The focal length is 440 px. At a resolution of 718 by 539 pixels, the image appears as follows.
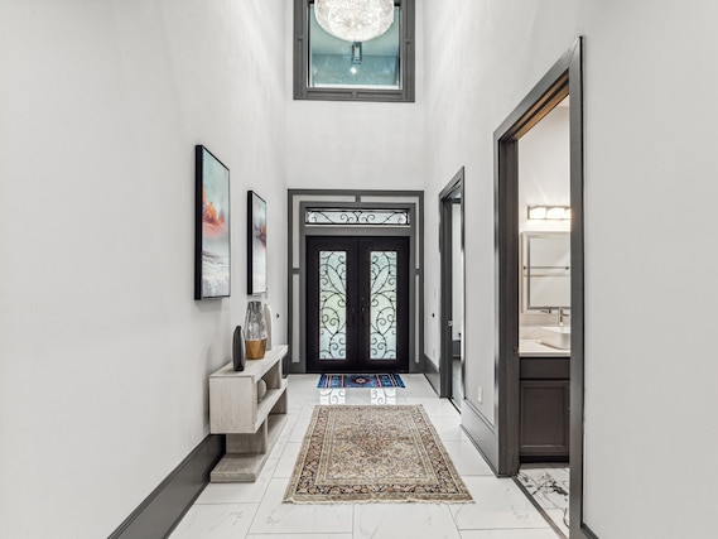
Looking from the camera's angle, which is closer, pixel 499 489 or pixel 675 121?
pixel 675 121

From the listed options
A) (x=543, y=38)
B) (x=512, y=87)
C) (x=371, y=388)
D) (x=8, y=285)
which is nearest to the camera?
(x=8, y=285)

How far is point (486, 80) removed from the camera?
10.9 feet

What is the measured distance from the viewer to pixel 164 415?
235cm

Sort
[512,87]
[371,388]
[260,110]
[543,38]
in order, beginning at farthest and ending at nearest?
1. [371,388]
2. [260,110]
3. [512,87]
4. [543,38]

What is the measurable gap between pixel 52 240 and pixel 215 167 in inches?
67.9

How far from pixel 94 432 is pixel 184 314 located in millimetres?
980

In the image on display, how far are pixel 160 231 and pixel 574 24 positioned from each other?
7.29 feet

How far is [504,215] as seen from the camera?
9.79 ft

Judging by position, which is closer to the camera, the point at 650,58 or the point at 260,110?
the point at 650,58

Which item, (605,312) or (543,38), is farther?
(543,38)

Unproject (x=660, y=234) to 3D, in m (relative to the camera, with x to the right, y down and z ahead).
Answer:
(0.97, -0.11, 1.41)

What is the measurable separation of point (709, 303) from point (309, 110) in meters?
6.13

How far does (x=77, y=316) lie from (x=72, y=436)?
420 mm

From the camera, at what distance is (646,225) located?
1476mm

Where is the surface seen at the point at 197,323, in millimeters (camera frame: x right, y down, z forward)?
(-1020, 343, 2845)

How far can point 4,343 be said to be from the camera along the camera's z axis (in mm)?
1312

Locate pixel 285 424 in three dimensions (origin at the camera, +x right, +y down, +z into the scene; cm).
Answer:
(-68, 145, 418)

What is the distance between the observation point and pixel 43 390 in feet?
4.77

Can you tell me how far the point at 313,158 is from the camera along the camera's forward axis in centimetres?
655

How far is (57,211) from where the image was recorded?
1537 millimetres

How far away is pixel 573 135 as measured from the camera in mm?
1983

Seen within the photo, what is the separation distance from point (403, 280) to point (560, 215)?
2884mm
